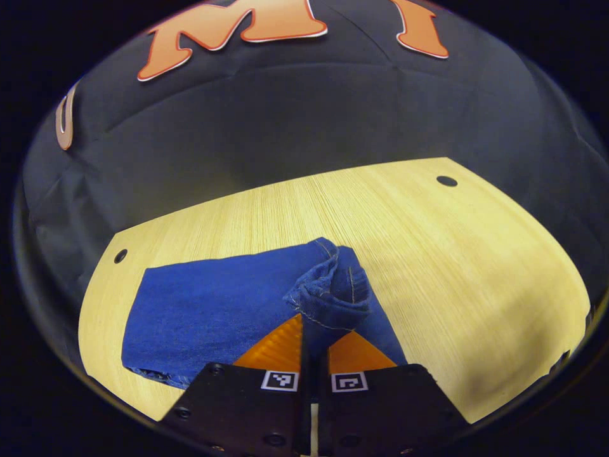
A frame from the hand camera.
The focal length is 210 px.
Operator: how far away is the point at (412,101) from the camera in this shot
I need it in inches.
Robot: 12.7
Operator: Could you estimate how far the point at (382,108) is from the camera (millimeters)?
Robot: 344
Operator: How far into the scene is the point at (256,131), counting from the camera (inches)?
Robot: 14.1
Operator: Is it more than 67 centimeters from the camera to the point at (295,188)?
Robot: No
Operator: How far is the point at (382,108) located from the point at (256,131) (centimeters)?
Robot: 27.3
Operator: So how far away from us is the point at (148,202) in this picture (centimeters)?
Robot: 42.7
